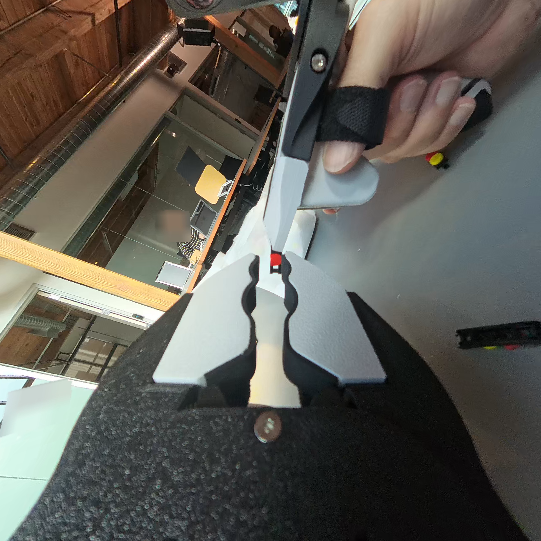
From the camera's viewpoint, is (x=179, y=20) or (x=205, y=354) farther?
(x=179, y=20)

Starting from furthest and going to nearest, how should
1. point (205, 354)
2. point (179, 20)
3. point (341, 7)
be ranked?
1. point (179, 20)
2. point (341, 7)
3. point (205, 354)

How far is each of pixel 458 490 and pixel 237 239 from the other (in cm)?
25.5

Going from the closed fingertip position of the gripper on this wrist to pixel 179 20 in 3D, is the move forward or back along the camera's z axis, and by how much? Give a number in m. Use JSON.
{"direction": "forward", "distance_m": 3.948}

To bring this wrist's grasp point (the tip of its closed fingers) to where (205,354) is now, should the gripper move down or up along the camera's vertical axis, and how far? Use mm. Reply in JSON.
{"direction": "down", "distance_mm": 35}

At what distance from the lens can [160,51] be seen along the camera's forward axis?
384.1cm

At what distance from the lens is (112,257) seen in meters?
3.500

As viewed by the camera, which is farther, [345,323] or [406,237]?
[406,237]

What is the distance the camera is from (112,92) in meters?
3.205

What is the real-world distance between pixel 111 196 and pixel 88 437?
4.751 metres

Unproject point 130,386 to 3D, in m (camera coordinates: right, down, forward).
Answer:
(-0.038, 0.031, 0.062)

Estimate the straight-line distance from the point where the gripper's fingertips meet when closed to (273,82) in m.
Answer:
5.603

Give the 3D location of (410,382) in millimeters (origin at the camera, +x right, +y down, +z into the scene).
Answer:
(38, 31, 62)

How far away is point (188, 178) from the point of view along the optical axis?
2063 millimetres

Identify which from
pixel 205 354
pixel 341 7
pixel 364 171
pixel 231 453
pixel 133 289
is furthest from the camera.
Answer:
pixel 133 289

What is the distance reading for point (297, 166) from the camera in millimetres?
115

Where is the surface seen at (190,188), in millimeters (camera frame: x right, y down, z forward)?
(-1542, -1586, 4367)

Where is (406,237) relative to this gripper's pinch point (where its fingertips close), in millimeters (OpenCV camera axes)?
(100, -15, 22)

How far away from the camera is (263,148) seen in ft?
9.067

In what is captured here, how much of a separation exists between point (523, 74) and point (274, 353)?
0.953 feet

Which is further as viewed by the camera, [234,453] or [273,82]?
[273,82]

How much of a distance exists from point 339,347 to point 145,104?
236.60 inches

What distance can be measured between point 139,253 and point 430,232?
4180mm

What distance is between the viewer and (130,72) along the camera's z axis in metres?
3.438

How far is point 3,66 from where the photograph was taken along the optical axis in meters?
2.328

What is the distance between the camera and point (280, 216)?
0.128 m

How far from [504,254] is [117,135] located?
540.7 cm
